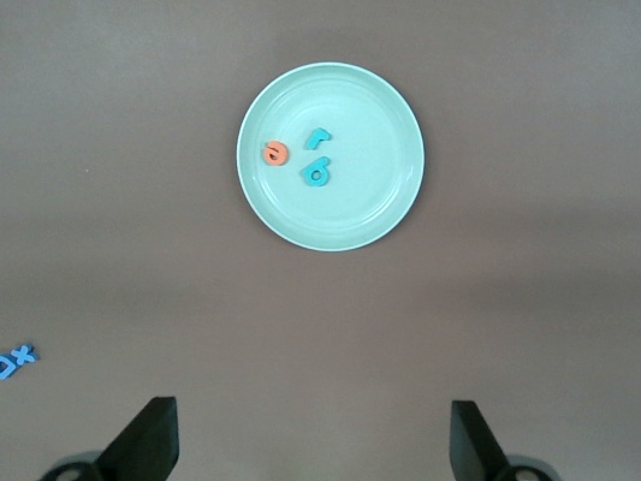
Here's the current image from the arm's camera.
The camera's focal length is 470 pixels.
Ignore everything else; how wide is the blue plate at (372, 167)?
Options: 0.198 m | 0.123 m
0.198 m
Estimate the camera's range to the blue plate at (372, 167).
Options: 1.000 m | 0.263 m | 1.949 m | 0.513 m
0.513 m
